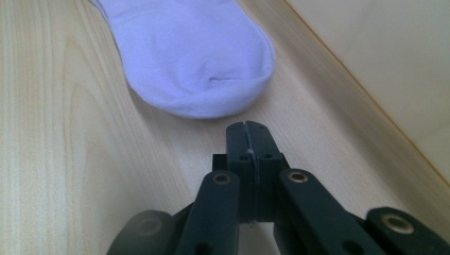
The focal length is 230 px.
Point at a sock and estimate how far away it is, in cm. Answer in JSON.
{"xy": [191, 58], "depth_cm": 13.3}
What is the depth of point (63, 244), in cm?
9.7
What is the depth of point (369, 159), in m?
0.11
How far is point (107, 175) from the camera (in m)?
0.11
